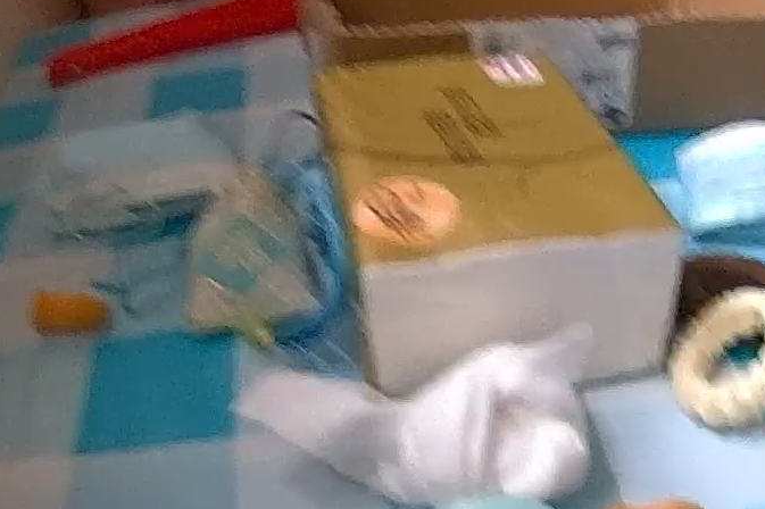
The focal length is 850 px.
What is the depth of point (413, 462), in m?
0.226
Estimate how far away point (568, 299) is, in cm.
24.5
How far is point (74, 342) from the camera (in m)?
0.300
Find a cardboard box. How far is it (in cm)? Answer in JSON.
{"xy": [493, 214], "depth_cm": 24.1}
